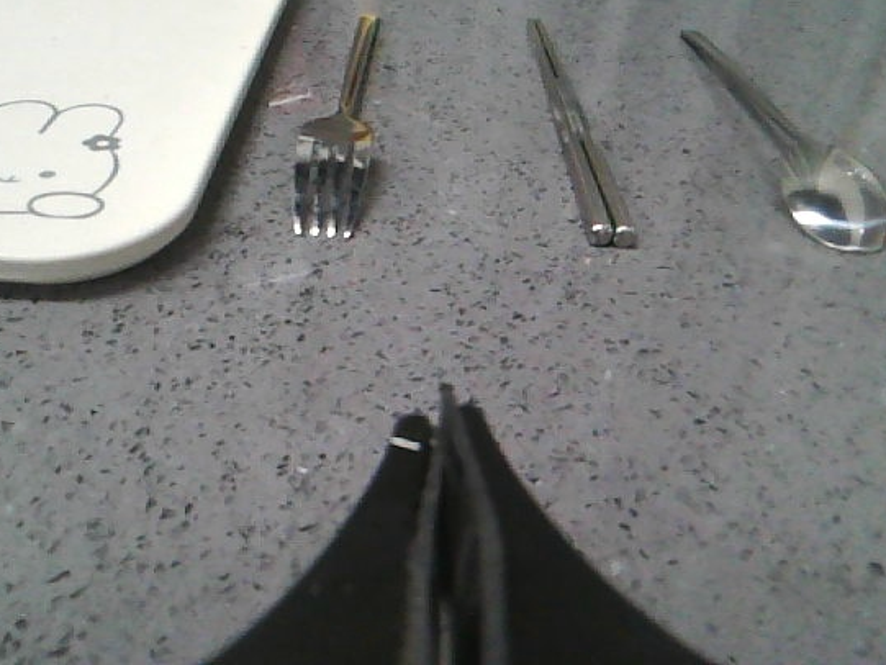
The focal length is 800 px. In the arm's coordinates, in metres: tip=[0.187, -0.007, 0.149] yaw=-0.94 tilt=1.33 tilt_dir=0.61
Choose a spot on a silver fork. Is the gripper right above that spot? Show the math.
Silver fork: pixel (338, 143)
Where the gripper would land: (440, 643)
Error right in the picture ≈ -0.031 m
Error up in the picture ≈ 0.151 m
Picture right, in the arm's axes = (cos(yaw), sin(yaw)) = (cos(-0.94), sin(-0.94)) = (0.590, -0.808)
Picture up, in the arm's axes = (-sin(yaw), cos(yaw)) = (0.808, 0.590)
Move = error right × picture right + error up × picture up = -0.031 × (0.590, -0.808) + 0.151 × (0.808, 0.590) = (0.104, 0.114) m
Goal = tip + move = (0.187, -0.007) + (0.104, 0.114) = (0.291, 0.107) m
Length of the move = √(0.104² + 0.114²) = 0.154 m
Lined up (within 0.02 m)? 0.154 ≥ 0.02, so no
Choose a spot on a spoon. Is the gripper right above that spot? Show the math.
Spoon: pixel (803, 158)
Where the gripper would land: (440, 643)
Error right in the picture ≈ 0.134 m
Error up in the picture ≈ 0.186 m
Picture right, in the arm's axes = (cos(yaw), sin(yaw)) = (cos(-0.94), sin(-0.94)) = (0.590, -0.808)
Picture up, in the arm's axes = (-sin(yaw), cos(yaw)) = (0.808, 0.590)
Move = error right × picture right + error up × picture up = 0.134 × (0.590, -0.808) + 0.186 × (0.808, 0.590) = (0.229, 0.001) m
Goal = tip + move = (0.187, -0.007) + (0.229, 0.001) = (0.416, -0.006) m
Length of the move = √(0.229² + 0.001²) = 0.229 m
Lined up (within 0.02 m)? 0.229 ≥ 0.02, so no
